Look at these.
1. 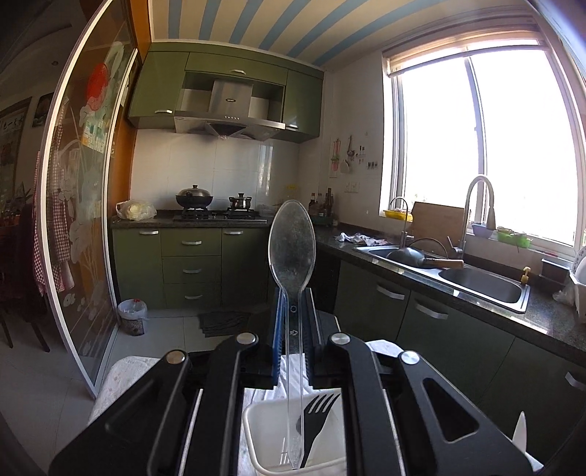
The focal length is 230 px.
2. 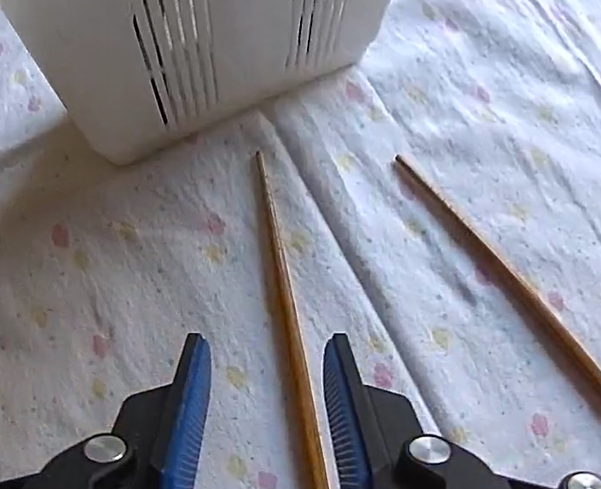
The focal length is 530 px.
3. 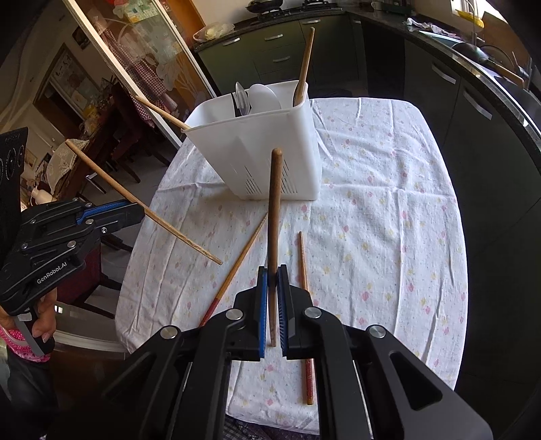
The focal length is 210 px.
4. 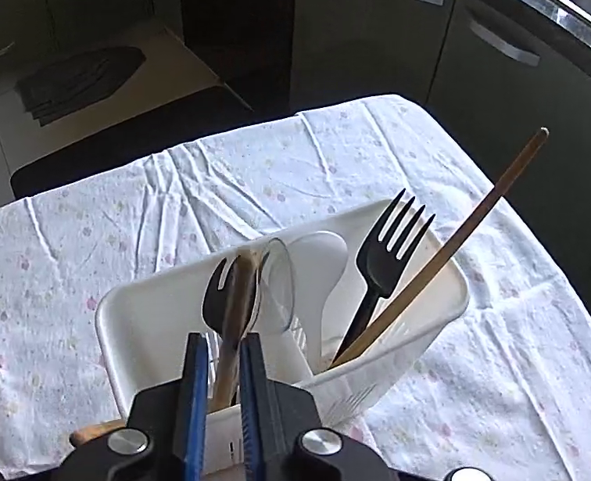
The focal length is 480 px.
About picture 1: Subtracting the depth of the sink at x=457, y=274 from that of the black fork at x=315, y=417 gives -0.6 m.
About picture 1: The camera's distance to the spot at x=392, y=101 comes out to 1.4 m.
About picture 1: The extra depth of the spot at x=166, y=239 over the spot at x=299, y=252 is 1.3 m.
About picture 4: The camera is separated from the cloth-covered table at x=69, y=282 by 0.4 m.
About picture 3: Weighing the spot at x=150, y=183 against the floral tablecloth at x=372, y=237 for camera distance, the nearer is the floral tablecloth at x=372, y=237.
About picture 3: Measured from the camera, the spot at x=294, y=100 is 0.2 m away.
